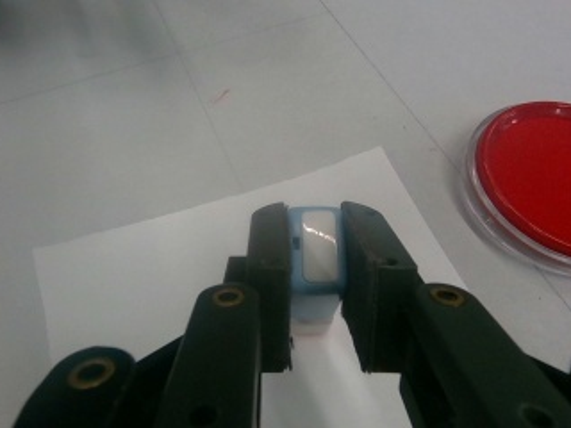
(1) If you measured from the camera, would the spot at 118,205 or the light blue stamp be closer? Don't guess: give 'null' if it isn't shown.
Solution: light blue stamp
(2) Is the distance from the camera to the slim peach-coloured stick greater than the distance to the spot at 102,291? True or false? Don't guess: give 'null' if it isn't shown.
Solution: null
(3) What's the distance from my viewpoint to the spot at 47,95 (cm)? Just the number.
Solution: 19.1
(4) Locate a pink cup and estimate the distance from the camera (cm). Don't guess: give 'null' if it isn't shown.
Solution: null
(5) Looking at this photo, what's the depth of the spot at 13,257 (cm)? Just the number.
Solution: 14.9
